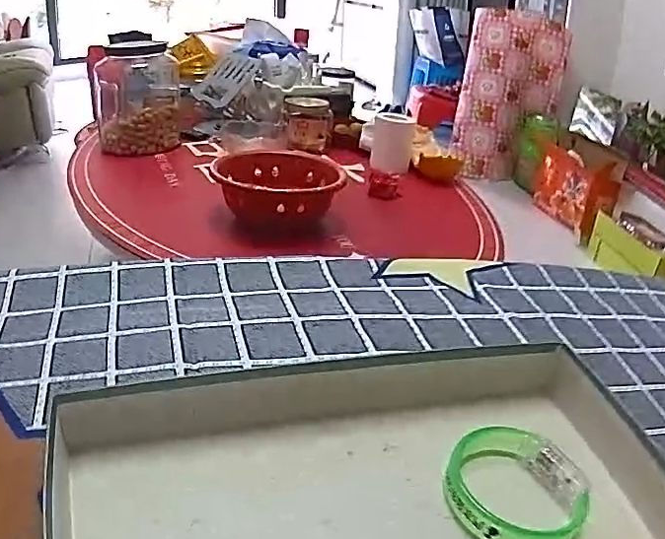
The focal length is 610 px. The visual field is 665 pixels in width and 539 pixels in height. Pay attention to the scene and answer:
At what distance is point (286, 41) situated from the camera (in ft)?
4.583

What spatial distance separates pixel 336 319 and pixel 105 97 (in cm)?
109.7

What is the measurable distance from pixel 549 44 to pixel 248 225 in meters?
2.135

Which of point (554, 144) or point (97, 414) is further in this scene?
point (554, 144)

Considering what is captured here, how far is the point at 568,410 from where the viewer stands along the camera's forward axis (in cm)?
34.4

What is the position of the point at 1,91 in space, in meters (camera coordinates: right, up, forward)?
(-1.209, 0.778, 2.067)

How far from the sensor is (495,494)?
0.909 feet

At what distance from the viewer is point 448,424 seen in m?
0.319

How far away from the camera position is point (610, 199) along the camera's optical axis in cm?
219.6

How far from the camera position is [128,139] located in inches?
42.35

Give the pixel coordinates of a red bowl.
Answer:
[275,183]

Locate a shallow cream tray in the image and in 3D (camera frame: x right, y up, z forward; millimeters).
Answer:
(585, 391), at (150, -62, 332)

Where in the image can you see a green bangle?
(516,487)

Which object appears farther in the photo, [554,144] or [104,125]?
[554,144]

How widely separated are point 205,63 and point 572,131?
1.697 metres

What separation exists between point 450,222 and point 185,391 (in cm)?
71.0

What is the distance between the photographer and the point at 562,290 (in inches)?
19.79

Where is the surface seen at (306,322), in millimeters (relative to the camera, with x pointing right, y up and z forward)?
(-17, -35, 397)

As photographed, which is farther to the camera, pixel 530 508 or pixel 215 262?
pixel 215 262

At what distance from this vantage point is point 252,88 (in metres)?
1.247
